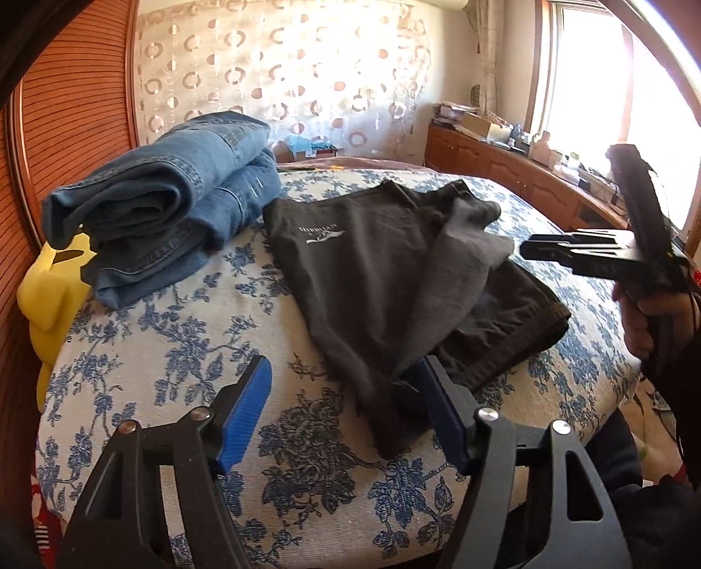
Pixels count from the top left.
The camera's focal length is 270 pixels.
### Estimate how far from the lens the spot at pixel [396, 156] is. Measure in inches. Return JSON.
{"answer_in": 80.9}

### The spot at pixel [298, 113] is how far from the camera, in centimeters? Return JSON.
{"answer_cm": 167.8}

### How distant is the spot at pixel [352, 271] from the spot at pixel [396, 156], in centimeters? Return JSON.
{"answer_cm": 222.1}

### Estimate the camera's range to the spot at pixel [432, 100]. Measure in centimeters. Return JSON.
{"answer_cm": 177.7}

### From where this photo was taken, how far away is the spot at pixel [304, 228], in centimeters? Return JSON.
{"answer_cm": 25.9}

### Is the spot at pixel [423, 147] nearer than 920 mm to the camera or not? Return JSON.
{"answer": false}

